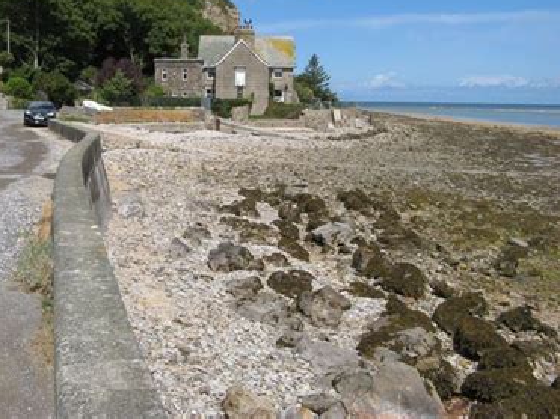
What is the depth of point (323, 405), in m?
6.422
